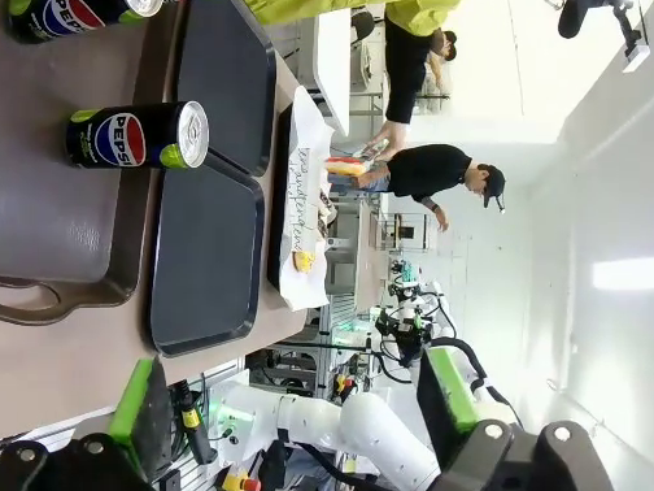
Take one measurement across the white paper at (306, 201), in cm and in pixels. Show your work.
Actual size: about 46.3 cm
Edge pixels: (302, 308), (310, 98)
Size in pixels = sqrt((310 - 302)^2 + (308 - 98)^2) = 210 px
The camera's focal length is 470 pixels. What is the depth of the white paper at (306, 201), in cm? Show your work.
Distance = focal length * actual size / size in pixels = 470 * 46.3 / 210 = 103.6 cm
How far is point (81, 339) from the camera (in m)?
0.40
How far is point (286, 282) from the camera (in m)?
0.89
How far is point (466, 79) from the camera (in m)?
3.95
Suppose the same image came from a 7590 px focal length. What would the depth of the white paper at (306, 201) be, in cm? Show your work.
Distance = focal length * actual size / size in pixels = 7590 * 46.3 / 210 = 1673.4 cm
